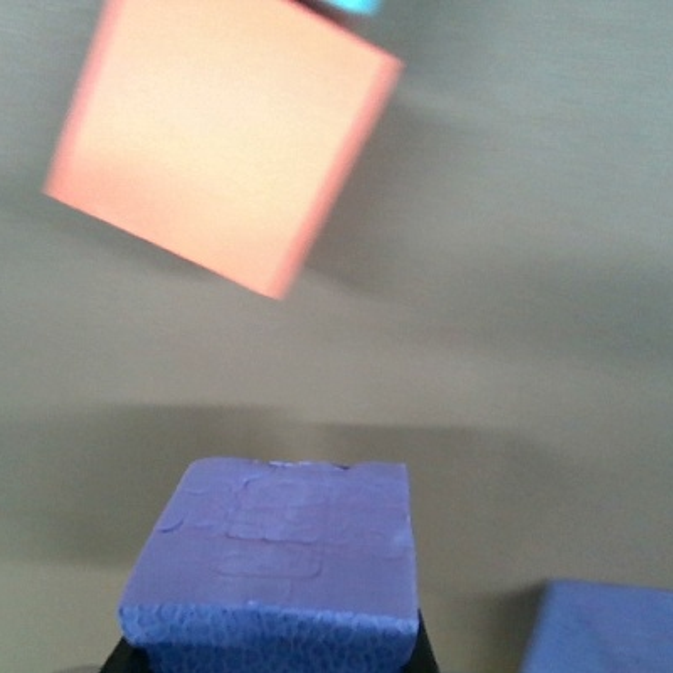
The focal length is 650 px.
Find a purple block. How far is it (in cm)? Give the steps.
Location: (270, 598)
Edges: (122, 627), (415, 637)
Span in pixels = sqrt((415 - 122)**2 + (637 - 627)**2) = 293 px
Real span ~ 5.8 cm
Distance from the camera = focal length * real span / span in pixels = 650 * 5.8 / 293 = 12.9 cm
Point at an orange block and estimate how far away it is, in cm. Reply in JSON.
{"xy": [221, 121], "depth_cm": 15.0}
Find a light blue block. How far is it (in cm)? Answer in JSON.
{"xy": [636, 651], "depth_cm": 23.8}
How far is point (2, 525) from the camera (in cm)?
25.8
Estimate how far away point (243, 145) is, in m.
0.152
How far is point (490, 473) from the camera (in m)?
0.256
